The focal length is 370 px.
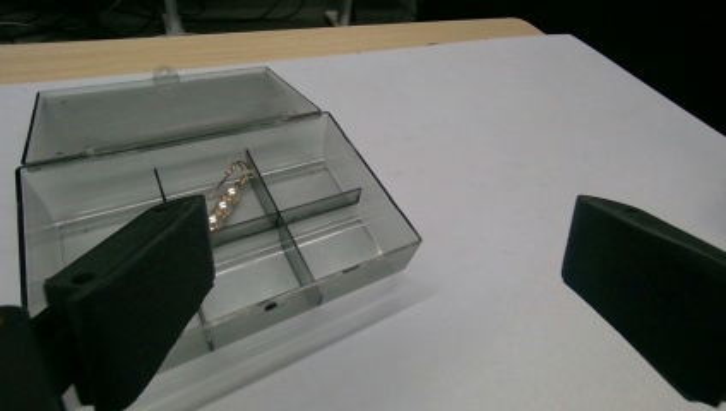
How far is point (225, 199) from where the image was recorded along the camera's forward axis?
0.257 metres

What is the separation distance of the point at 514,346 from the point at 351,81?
0.284 m

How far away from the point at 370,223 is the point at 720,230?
341 mm

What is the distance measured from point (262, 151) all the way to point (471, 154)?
7.35 inches

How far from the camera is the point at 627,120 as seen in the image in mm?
443

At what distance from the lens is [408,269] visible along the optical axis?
251 mm

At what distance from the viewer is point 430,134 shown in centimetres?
34.9

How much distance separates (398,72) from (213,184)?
244 millimetres

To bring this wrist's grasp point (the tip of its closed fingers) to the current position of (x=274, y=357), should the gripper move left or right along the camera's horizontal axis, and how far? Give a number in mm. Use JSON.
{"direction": "left", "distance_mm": 57}

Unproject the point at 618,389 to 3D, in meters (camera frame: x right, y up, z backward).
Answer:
(0.156, -0.112, -0.225)

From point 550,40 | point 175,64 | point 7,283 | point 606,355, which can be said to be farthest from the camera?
point 550,40

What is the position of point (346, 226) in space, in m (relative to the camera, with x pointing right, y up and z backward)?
(-0.012, -0.015, -0.261)

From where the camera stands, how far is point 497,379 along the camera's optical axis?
0.703 feet

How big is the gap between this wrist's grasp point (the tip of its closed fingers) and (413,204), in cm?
17.8

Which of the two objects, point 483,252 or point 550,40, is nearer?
point 483,252

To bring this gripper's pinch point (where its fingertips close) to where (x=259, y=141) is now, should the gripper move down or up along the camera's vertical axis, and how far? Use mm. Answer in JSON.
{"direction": "up", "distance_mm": 47}

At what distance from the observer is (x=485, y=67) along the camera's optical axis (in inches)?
18.04

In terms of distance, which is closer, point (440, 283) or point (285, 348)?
point (285, 348)

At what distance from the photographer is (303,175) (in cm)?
28.6

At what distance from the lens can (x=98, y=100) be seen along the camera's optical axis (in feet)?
0.950

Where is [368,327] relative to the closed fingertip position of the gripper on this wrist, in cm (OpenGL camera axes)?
(-0.6, -7.0, -10.8)

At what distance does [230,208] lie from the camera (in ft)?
0.832

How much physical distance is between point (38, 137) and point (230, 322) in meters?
0.183

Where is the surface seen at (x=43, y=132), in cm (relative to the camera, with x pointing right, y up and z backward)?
(-21.2, 4.8, -24.4)

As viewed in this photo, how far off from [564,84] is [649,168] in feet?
0.491

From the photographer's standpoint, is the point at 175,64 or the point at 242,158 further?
the point at 175,64

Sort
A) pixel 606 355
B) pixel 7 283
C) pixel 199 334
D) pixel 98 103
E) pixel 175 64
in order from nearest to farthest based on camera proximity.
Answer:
pixel 199 334 < pixel 7 283 < pixel 606 355 < pixel 98 103 < pixel 175 64
